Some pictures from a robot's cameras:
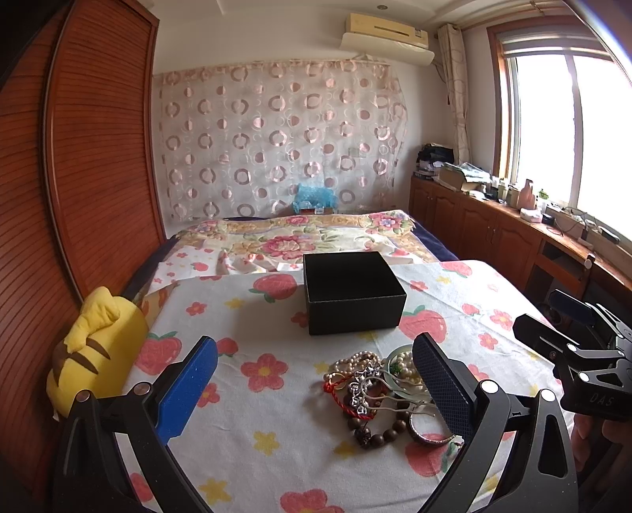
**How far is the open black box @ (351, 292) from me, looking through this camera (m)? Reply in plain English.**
The open black box @ (351, 292) appears at a camera distance of 0.40 metres.

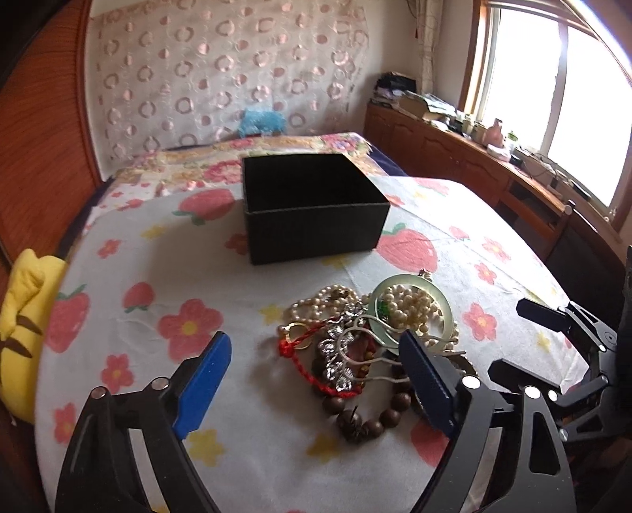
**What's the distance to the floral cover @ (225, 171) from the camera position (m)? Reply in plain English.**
The floral cover @ (225, 171) appears at a camera distance of 0.97 metres.

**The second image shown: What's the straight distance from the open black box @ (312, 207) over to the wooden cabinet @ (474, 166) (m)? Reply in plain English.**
The actual distance between the open black box @ (312, 207) and the wooden cabinet @ (474, 166) is close to 1.43 metres.

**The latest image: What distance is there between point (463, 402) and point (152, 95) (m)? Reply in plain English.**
In the real scene, point (463, 402) and point (152, 95) are separated by 2.22 metres, point to point.

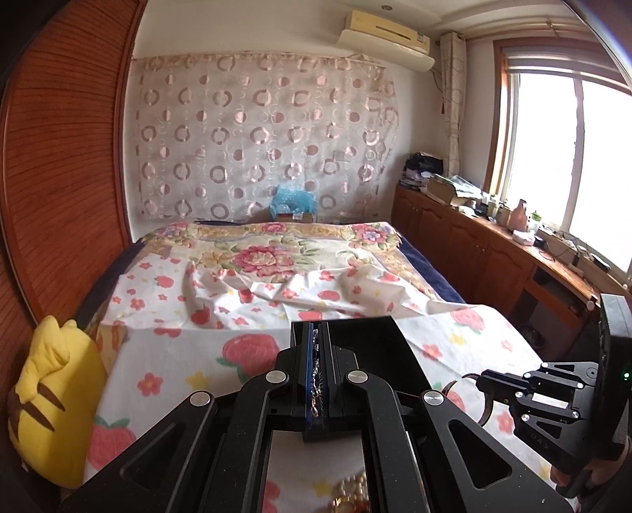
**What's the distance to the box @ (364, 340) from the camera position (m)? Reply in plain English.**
The image puts the box @ (364, 340) at a depth of 0.30 metres.

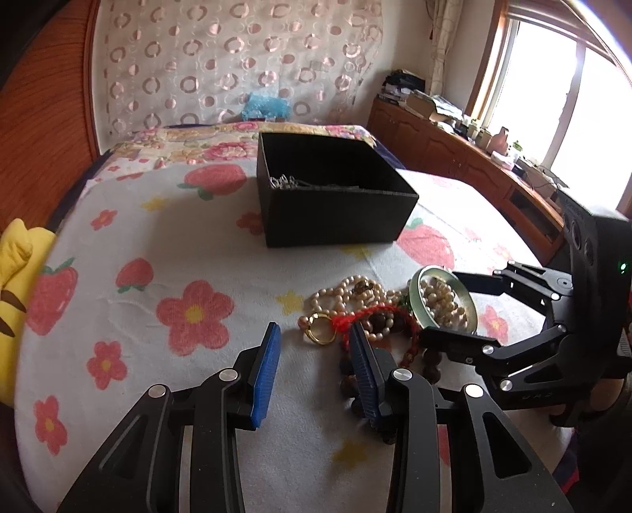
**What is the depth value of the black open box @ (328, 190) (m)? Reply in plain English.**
The black open box @ (328, 190) is at a depth of 0.16 metres.

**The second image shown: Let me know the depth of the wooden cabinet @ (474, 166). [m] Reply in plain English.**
The wooden cabinet @ (474, 166) has a depth from the camera of 1.12 metres.

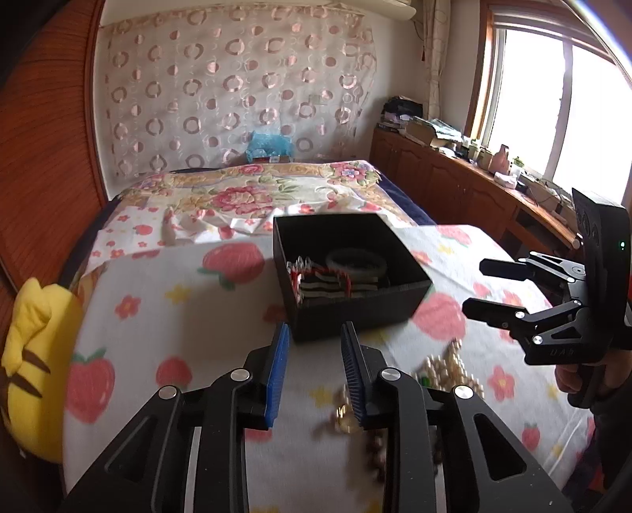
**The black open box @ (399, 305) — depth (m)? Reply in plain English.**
The distance from the camera to the black open box @ (399, 305) is 0.21 metres.

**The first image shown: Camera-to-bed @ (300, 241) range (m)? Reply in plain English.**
The distance between the lens and the bed @ (300, 241) is 1.28 metres.

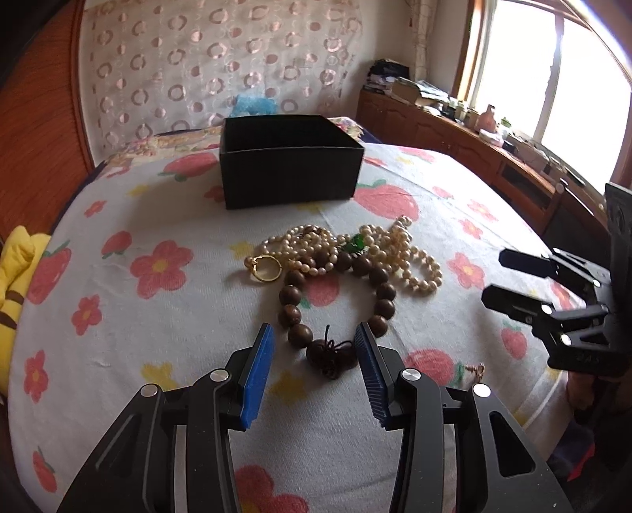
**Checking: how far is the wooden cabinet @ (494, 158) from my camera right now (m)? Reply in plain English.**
The camera sees the wooden cabinet @ (494, 158) at a depth of 0.95 metres.

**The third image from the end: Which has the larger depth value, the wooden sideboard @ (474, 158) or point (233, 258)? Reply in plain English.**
From the camera's viewpoint, the farther of the wooden sideboard @ (474, 158) and point (233, 258) is the wooden sideboard @ (474, 158).

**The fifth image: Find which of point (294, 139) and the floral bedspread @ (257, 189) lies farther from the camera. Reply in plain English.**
Comparing the floral bedspread @ (257, 189) and point (294, 139), the more distant object is point (294, 139).

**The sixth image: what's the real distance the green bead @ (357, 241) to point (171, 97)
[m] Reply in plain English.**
The actual distance between the green bead @ (357, 241) and point (171, 97) is close to 2.09 metres.

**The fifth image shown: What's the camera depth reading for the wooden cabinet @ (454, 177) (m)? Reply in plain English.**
From where the picture was taken, the wooden cabinet @ (454, 177) is about 1.33 metres away.

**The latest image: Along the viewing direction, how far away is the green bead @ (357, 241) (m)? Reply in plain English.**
The range from the camera to the green bead @ (357, 241) is 0.18 metres.

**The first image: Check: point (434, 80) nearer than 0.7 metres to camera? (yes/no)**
no

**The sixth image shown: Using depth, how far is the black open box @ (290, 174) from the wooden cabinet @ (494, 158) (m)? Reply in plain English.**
Going straight from the black open box @ (290, 174) to the wooden cabinet @ (494, 158) covers 1.34 metres.

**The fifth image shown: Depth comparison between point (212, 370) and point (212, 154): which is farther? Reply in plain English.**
When point (212, 370) and point (212, 154) are compared by camera distance, the farther is point (212, 154).

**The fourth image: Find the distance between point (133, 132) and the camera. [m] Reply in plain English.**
Measured from the camera, point (133, 132) is 1.33 metres away.

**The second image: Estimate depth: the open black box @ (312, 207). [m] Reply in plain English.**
The camera's distance to the open black box @ (312, 207) comes out to 0.19 metres.

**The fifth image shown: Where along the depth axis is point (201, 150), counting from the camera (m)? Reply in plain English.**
Relative to the camera, point (201, 150) sits at a depth of 1.65 metres.

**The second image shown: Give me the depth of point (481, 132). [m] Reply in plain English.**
Looking through the camera, point (481, 132) is about 1.20 metres away.

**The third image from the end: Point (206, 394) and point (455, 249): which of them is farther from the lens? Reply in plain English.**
Measured from the camera, the farther of point (206, 394) and point (455, 249) is point (455, 249).

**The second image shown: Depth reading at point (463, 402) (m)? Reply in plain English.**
Point (463, 402) has a depth from the camera of 0.06 metres.

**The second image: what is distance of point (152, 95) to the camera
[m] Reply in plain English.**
From where the picture was taken, point (152, 95) is about 1.20 metres away.

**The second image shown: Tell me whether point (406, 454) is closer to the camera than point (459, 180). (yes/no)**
yes

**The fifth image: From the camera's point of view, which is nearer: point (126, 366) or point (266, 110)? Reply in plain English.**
Checking point (126, 366) against point (266, 110), the one with less depth is point (126, 366).

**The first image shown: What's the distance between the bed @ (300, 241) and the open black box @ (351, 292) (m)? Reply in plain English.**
The distance from the bed @ (300, 241) to the open black box @ (351, 292) is 0.91 metres.

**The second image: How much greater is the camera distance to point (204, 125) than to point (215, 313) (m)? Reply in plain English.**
The range offset of point (204, 125) beyond point (215, 313) is 1.40 metres.

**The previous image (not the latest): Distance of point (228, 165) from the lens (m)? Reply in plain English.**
Point (228, 165) is at a depth of 1.82 metres.

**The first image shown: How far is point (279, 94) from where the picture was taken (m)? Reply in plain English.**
The distance from the camera to point (279, 94) is 1.66 metres.

